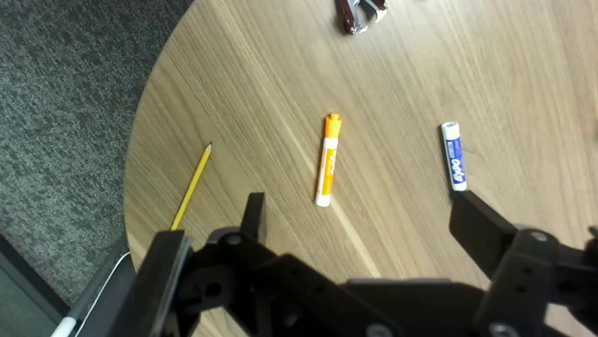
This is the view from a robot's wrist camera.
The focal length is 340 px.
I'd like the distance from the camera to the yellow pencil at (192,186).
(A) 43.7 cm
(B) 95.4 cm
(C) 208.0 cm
A

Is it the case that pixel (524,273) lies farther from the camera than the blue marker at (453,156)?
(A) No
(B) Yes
A

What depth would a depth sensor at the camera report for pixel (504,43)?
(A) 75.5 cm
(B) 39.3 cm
B

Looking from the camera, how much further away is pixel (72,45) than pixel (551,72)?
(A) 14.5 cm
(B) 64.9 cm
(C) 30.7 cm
B

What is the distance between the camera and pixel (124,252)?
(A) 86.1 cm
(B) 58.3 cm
A

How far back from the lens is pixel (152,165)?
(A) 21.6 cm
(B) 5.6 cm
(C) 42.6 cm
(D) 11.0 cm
C

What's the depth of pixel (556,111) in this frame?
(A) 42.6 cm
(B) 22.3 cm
A

